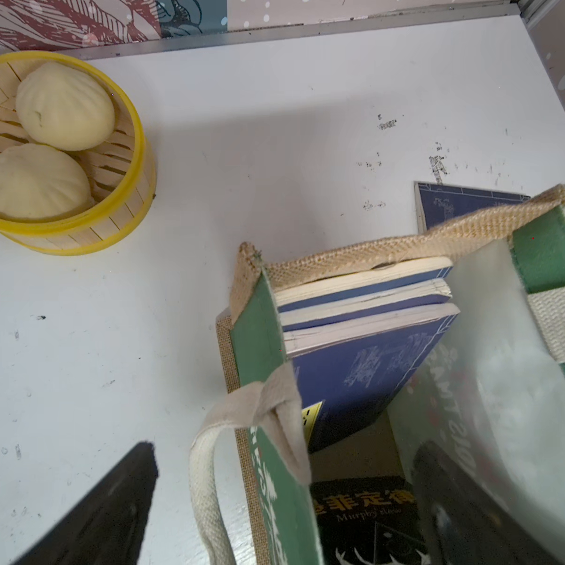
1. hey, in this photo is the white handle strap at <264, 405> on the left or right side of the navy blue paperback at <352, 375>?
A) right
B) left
B)
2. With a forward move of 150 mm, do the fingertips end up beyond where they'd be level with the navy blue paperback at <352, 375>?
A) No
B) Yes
B)
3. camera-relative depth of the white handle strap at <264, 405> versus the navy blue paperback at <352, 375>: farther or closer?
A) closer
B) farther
A)
